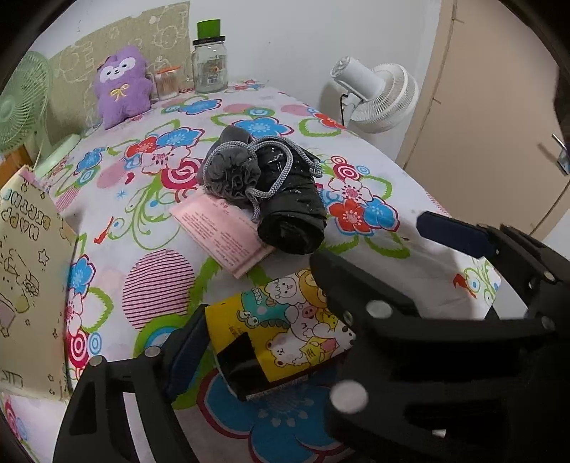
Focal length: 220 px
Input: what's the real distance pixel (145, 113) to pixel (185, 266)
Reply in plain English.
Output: Roughly 418 millimetres in a straight line.
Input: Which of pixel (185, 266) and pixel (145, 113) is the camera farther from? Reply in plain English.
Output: Pixel (145, 113) lies farther out.
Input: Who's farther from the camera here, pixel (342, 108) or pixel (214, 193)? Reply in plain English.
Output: The more distant is pixel (342, 108).
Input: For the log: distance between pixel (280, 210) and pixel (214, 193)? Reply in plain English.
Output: Close to 64 millimetres.
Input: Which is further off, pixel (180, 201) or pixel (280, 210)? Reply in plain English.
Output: It's pixel (180, 201).
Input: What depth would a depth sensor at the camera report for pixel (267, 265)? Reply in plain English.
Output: Depth: 140 millimetres.
